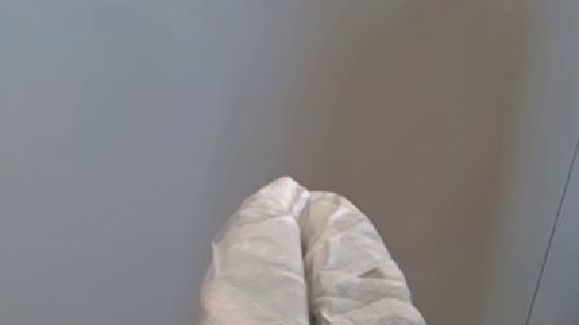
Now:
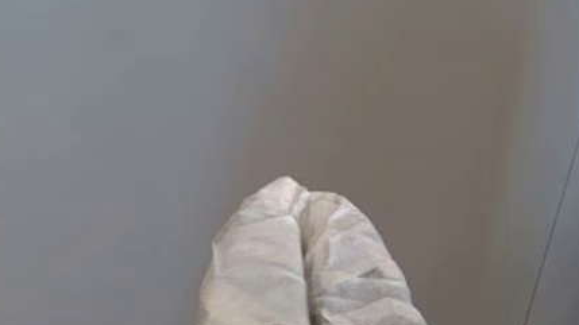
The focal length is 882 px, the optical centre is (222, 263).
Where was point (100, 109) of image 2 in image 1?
[86, 2]
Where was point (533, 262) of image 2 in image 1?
[551, 201]
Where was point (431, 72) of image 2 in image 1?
out of view
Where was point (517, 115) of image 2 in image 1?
[536, 31]
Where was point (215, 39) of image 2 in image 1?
out of view
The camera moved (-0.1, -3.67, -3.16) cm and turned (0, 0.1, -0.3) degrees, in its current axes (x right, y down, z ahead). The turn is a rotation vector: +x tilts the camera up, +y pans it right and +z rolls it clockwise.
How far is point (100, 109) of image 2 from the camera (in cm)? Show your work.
Match in image 1: (86, 2)
Lens distortion: small
Corrected for the turn = (86, 2) rotated by (0, -0.1, 0.3) degrees = (86, 1)
Shift in y = 1 - 109 = -108 px
Pixels from centre = 1 - 263 = -262 px
Depth = (focal length * move down - pixels from centre * move ahead) / shift = (882 * (-3.67) - (-262) * (-3.16)) / (-108) = (-3236.94 - 827.92) / (-108) = -4064.86 / (-108) = 37.6 cm
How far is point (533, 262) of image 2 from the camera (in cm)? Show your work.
Match in image 1: (551, 201)
Lens distortion: small
Corrected for the turn = (551, 201) rotated by (0, -0.1, 0.3) degrees = (550, 203)
Shift in y = 203 - 262 = -59 px
Pixels from centre = 203 - 263 = -60 px
Depth = (focal length * move down - pixels from centre * move ahead) / shift = (882 * (-3.67) - (-60) * (-3.16)) / (-59) = (-3236.94 - 189.6) / (-59) = -3426.54 / (-59) = 58.1 cm
